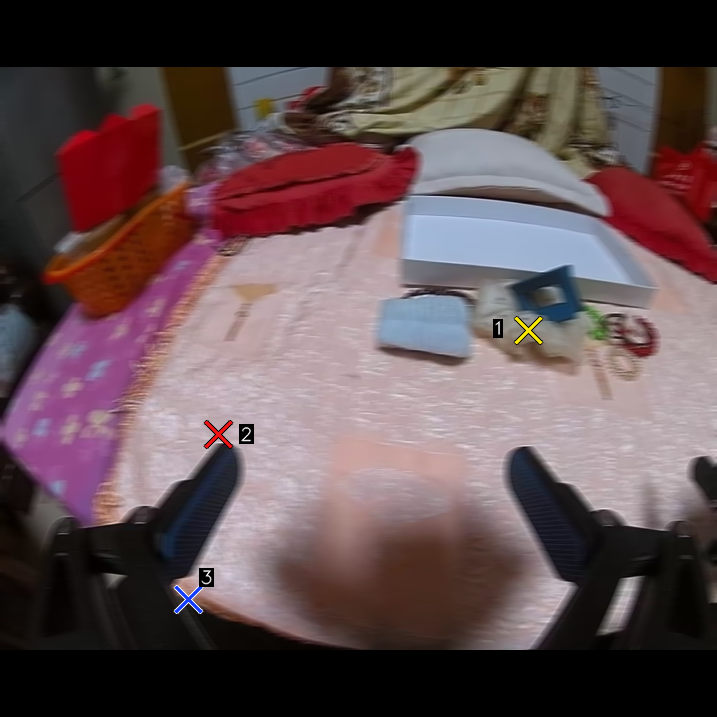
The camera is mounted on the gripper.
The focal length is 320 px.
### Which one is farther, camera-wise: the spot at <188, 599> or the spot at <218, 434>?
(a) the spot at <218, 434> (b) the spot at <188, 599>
a

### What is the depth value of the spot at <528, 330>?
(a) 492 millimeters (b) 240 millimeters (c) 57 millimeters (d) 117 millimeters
b

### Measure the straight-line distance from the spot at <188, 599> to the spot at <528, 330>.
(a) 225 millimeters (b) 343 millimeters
b

